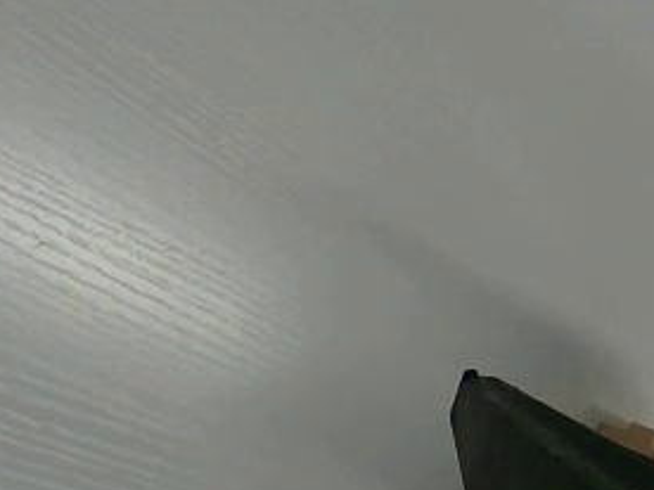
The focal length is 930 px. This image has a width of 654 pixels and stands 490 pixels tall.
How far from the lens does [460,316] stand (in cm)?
39.8

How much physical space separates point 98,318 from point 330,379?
0.103 m

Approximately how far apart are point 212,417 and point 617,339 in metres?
0.226

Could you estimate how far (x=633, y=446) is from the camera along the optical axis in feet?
1.487

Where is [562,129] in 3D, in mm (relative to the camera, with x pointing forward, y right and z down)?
(417, 100, -50)

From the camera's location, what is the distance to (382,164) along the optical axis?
0.359m

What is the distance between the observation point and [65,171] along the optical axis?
28.3 cm

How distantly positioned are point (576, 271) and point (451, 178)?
0.094 metres

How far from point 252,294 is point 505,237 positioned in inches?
5.04

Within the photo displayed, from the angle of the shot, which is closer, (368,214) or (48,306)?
(48,306)

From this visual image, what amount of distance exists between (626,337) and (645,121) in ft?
0.340

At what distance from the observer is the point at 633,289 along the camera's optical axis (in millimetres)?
467

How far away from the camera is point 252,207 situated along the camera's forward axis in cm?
32.7

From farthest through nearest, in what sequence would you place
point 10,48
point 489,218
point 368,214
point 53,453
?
point 489,218 → point 368,214 → point 53,453 → point 10,48

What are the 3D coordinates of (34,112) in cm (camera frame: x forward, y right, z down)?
(27.4, -8.8, -4.0)

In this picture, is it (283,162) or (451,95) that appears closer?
(283,162)

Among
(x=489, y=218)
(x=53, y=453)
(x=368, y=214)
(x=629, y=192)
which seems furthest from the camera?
(x=629, y=192)

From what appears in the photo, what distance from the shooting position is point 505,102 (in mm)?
394

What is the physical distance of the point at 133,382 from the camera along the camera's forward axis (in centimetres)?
30.9

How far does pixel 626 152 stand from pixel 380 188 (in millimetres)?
146

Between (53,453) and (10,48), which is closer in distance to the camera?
(10,48)

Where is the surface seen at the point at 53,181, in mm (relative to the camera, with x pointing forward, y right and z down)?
(281, -85, -20)

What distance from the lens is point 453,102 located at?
1.234 feet
